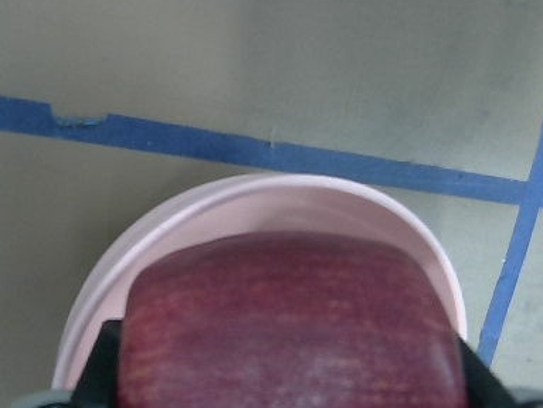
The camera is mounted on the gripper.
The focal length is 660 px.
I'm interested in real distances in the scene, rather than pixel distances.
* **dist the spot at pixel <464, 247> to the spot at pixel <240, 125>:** 0.107 meters
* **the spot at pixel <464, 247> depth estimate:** 0.263 meters
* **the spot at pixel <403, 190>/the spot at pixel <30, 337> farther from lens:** The spot at pixel <403, 190>
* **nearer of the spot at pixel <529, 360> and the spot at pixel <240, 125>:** The spot at pixel <240, 125>
